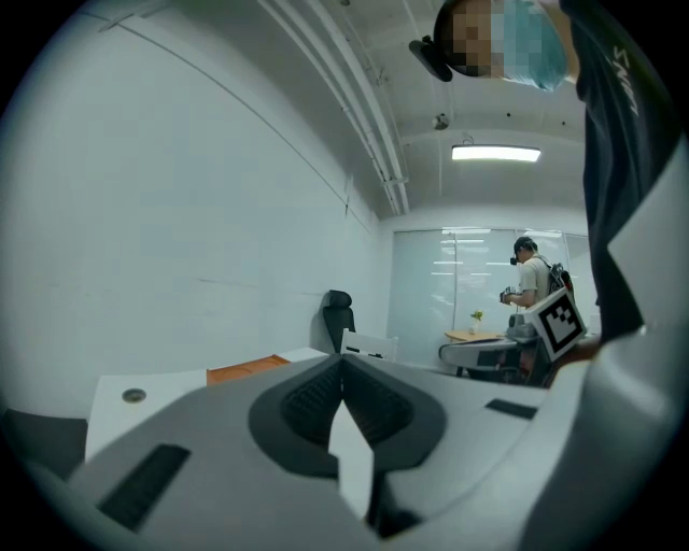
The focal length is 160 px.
Query: From this vantage point, how far off is the spot at [346, 366]?
Result: 0.10 m
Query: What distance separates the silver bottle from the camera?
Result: Silver bottle not visible
Query: Please compute the straight-line distance between the low orange box seen at [247, 368] and the spot at [449, 249].
Result: 2.93 m
